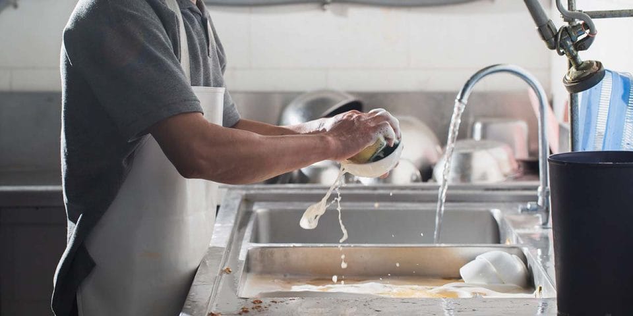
<question>Which is closer to where the photo was taken from, the metal bowl at [479, 162] or the white bowl at [496, 270]?</question>
<answer>white bowl</answer>
<question>What's farther from the viewpoint: the yellow sponge at [369, 151] or the spot at [525, 139]?</question>
<answer>spot at [525, 139]</answer>
<question>What's the depth of the spot at [143, 26] in this frame (metres)?</question>
<answer>1.60</answer>
<question>What's the distance between the sink basin at [364, 269] and the metal bowl at [479, 162] (metres)?</question>
<answer>0.71</answer>
<question>Camera-to-sink basin at [364, 269] range (metres)?</question>
<answer>2.02</answer>
<question>Which is at a greater distance from the camera, the spot at [512, 20] or the spot at [103, 133]?</question>
<answer>spot at [512, 20]</answer>
<question>how far is it the yellow sponge at [369, 151] to the white bowl at [496, 270]
Give it in metres.</question>
<answer>0.32</answer>
<question>I'm wondering how far the spot at [512, 20] is from the spot at [143, 26]. Give it in metres.</question>
<answer>1.76</answer>
